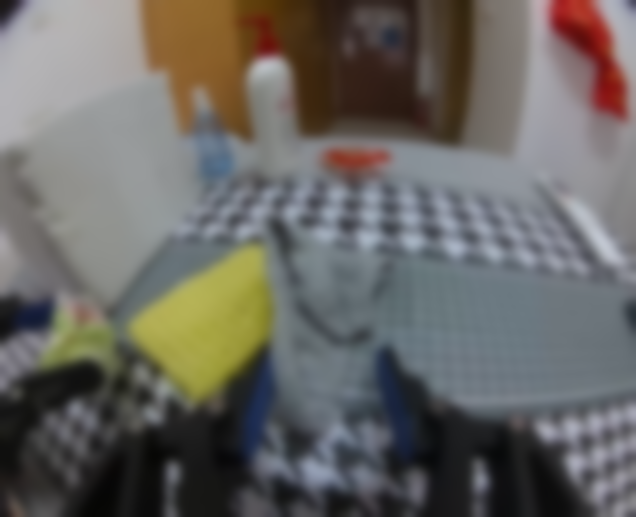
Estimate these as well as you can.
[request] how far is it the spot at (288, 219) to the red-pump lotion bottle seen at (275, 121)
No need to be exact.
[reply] 7 inches
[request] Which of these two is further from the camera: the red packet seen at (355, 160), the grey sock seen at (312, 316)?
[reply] The red packet
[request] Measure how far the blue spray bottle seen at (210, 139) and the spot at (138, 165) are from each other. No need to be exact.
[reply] 6 inches
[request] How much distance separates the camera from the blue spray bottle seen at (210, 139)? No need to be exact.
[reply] 13 inches
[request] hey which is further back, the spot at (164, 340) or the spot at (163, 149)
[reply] The spot at (163, 149)
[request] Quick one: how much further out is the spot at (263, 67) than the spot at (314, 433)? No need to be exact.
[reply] 5 inches
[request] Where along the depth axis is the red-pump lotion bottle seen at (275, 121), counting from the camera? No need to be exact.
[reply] 11 inches
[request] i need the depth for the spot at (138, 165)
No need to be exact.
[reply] 8 inches
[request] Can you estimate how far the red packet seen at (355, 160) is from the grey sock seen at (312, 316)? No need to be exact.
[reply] 8 inches
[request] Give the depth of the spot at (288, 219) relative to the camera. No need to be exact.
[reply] 6 inches
